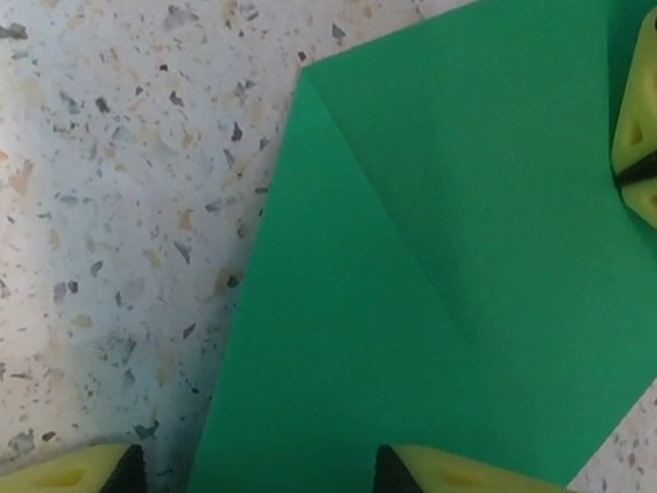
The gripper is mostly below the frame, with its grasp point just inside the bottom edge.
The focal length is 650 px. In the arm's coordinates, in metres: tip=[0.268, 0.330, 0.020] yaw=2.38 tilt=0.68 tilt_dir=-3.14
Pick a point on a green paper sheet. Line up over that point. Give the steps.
Green paper sheet: pixel (456, 290)
Spot straight below the gripper: (231, 458)
Offset right in the picture ~ 0.048 m
Offset up in the picture ~ 0.024 m
Picture right, in the arm's axes = (cos(yaw), sin(yaw)) = (cos(2.38), sin(2.38)) = (-0.724, 0.690)
Picture up, in the arm's axes = (-sin(yaw), cos(yaw)) = (-0.690, -0.724)
Move = offset right * picture right + offset up * picture up = 0.048 * (-0.724, 0.690) + 0.024 * (-0.690, -0.724) = (-0.051, 0.016) m
Target = tip + move = (0.268, 0.330) + (-0.051, 0.016) = (0.217, 0.346) m
Length of the move = sqrt((-0.051)**2 + 0.016**2) = 0.053 m
Lined up to begin with (within 0.02 m)? 0.053 >= 0.02, so no
